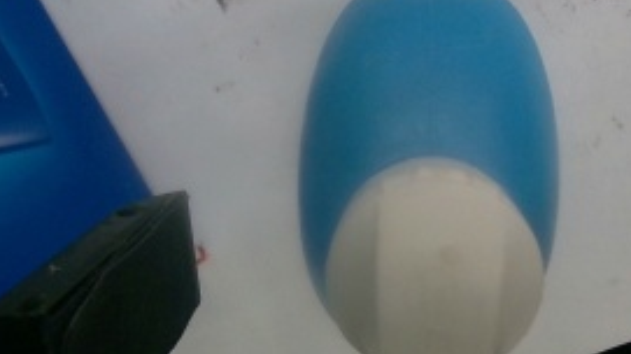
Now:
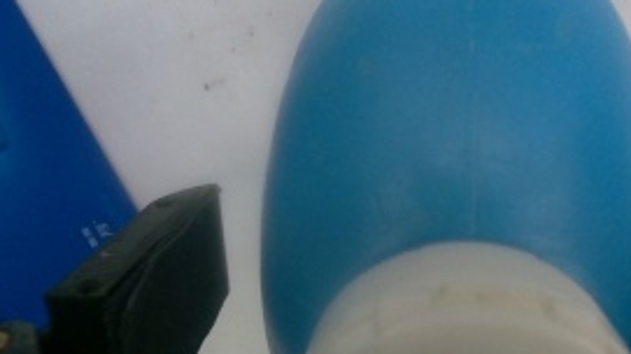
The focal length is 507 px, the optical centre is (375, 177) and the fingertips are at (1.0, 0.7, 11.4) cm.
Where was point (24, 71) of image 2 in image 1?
[59, 76]
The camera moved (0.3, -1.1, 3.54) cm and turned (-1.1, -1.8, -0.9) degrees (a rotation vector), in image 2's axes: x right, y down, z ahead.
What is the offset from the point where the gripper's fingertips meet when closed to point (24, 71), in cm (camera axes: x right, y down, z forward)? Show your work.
Same point in image 1: (59, 76)
Lens distortion: small
With the camera's turn undone = (59, 76) rotated by (1.1, 1.8, 0.9) degrees = (81, 63)
Disparity in x = 81 - 24 = 57 px
Pixels from centre = 81 - 375 = -294 px
Depth = (focal length * move right - pixels from centre * move ahead) / disparity = (507 * 0.3 - (-294) * 3.54) / 57 = (152.1 - (-1040.76)) / 57 = 1192.86 / 57 = 20.9 cm
Right of the camera = (x - centre x) * depth / focal length = (24 - 375) * 20.9 / 507 = -14.5 cm
Down from the camera = (y - centre y) * depth / focal length = (71 - 177) * 20.9 / 507 = -4.4 cm
From the fingertips = (right, down, depth) - fingertips = (-14.5, -4.4, 20.9) - (1.0, 0.7, 11.4) = (-15.5, -5.1, 9.5) cm
Between the fingers? no
